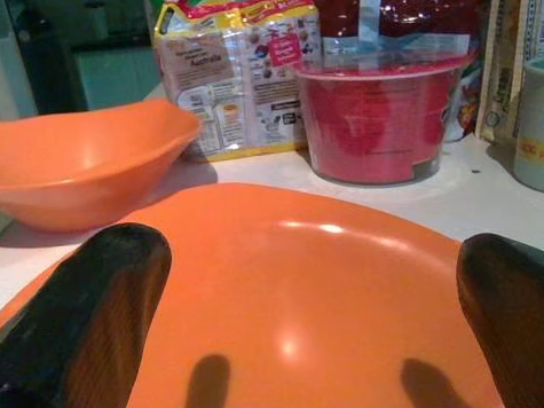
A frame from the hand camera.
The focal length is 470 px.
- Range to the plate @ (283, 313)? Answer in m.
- 0.224m
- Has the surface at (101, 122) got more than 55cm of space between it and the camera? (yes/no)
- no
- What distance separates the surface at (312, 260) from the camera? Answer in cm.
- 25.8cm
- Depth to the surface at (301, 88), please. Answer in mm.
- 350mm
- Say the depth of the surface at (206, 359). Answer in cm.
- 20.0cm
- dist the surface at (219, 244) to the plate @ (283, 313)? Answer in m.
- 0.073m
